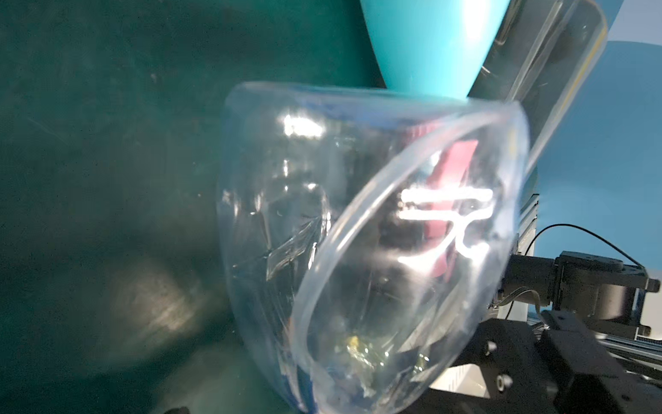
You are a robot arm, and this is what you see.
farther object (pixel (47, 224) | pixel (177, 30)):
pixel (177, 30)
line length pixel (47, 224) to pixel (63, 239) (millimeters):
5
3D dist pixel (177, 30) to pixel (120, 325) (millimeters):
87
closer to camera (pixel (109, 257) vs pixel (208, 224)):
pixel (109, 257)
pixel (63, 239) depth (millimeters):
75
pixel (35, 3) depth estimate (millimeters):
72
distance from pixel (208, 224) to pixel (109, 257) (millimeters):
30
